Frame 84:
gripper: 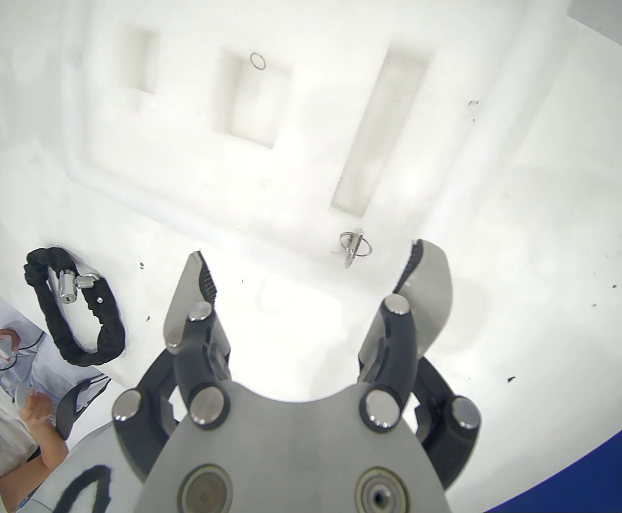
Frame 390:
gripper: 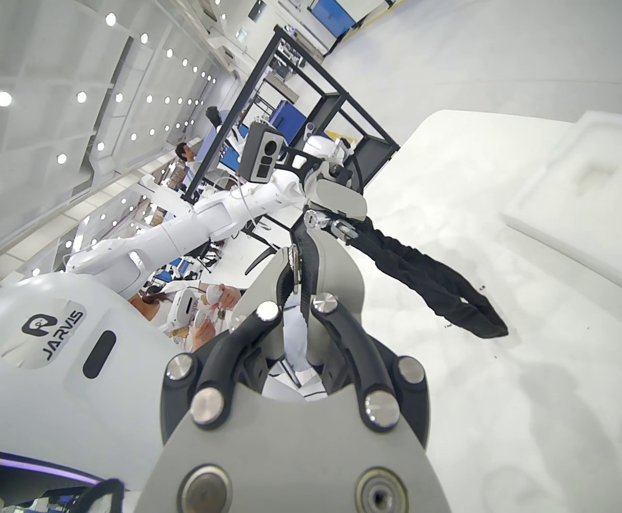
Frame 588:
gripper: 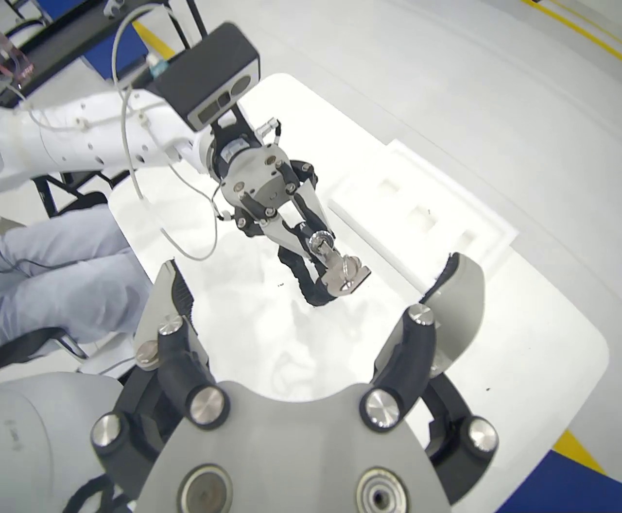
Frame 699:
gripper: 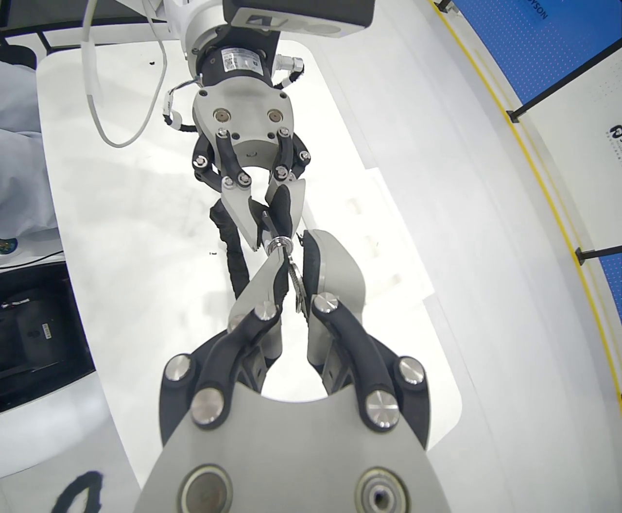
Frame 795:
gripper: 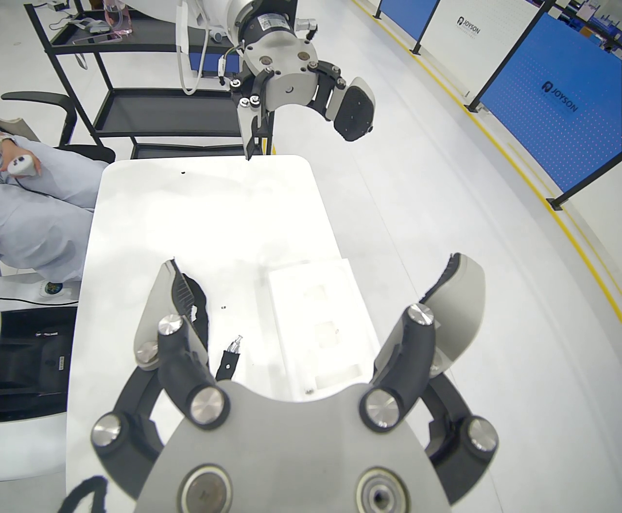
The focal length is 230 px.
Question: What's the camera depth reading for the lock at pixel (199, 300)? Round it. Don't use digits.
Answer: Fifty centimetres.

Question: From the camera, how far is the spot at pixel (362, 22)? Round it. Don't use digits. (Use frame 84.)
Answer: Eleven centimetres.

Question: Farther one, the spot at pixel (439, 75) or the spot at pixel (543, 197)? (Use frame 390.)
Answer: The spot at pixel (439, 75).

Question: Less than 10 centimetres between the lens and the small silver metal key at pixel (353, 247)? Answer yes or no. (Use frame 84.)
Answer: No.

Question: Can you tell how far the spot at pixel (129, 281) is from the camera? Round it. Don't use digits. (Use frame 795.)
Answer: Fifty centimetres.

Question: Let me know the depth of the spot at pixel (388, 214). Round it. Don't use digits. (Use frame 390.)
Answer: Sixty-one centimetres.

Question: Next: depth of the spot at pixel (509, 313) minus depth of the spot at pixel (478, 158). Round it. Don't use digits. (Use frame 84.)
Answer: Five centimetres.

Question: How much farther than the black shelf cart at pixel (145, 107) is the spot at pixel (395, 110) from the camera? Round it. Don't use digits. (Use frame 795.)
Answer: One hundred fifteen centimetres.

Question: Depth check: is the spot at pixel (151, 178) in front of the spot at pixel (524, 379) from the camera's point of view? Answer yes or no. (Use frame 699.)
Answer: Yes.

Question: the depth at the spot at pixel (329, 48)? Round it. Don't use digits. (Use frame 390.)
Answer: Four hundred sixty-one centimetres.

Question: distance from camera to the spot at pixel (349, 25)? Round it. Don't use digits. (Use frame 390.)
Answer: Four hundred seven centimetres.

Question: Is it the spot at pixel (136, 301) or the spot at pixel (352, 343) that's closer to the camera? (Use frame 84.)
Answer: The spot at pixel (352, 343).

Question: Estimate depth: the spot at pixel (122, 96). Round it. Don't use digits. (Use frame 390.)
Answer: Four hundred thirty centimetres.

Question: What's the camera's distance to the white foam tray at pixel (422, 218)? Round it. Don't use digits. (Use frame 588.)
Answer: Forty-five centimetres.

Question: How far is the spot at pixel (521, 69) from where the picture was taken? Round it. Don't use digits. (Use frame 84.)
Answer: Ten centimetres.

